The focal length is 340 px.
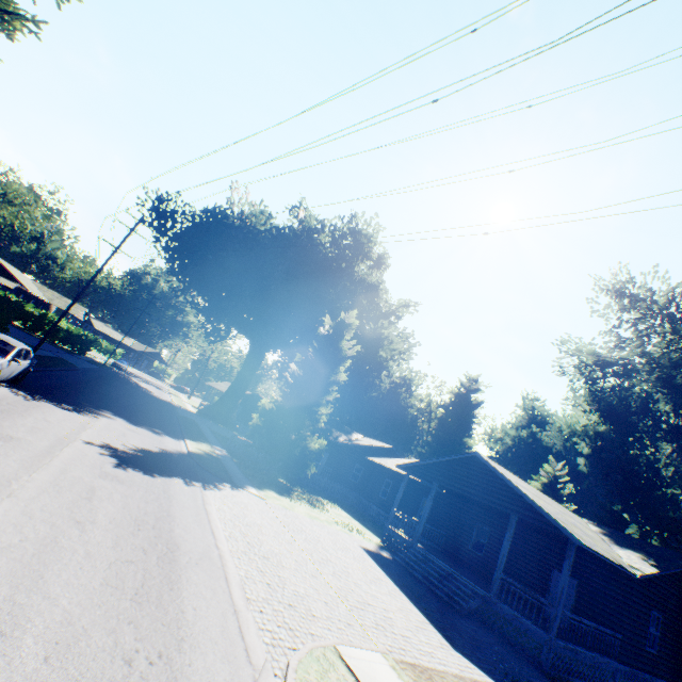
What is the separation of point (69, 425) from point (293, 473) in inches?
540

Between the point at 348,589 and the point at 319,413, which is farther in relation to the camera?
the point at 319,413

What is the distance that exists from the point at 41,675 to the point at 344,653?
5.04 m

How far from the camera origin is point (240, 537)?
32.2 feet

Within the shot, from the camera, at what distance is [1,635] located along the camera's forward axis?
12.1 ft

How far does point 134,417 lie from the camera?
67.0ft

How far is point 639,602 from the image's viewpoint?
15.0 m

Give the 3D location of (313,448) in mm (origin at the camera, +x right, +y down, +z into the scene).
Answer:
(-1896, 7474, 23797)

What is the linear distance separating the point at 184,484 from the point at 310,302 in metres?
33.0

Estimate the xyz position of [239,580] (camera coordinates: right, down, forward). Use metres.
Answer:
(-2.20, 5.18, 7.38)

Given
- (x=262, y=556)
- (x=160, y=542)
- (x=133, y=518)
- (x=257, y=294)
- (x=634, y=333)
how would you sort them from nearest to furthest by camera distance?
1. (x=160, y=542)
2. (x=133, y=518)
3. (x=262, y=556)
4. (x=634, y=333)
5. (x=257, y=294)

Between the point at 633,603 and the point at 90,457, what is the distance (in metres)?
22.1

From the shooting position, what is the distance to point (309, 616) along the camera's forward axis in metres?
7.34

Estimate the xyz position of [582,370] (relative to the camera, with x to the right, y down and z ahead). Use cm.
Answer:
(1975, 240, 2791)

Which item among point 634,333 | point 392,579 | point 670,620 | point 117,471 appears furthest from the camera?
point 634,333

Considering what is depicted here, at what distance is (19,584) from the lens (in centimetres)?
444

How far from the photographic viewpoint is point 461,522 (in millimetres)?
22625

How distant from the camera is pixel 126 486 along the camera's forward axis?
9.41 m

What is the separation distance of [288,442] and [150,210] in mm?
36695

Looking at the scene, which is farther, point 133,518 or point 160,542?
point 133,518

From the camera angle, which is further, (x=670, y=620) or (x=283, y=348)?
(x=283, y=348)

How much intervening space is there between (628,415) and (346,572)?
24.9 meters

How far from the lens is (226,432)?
41406 mm
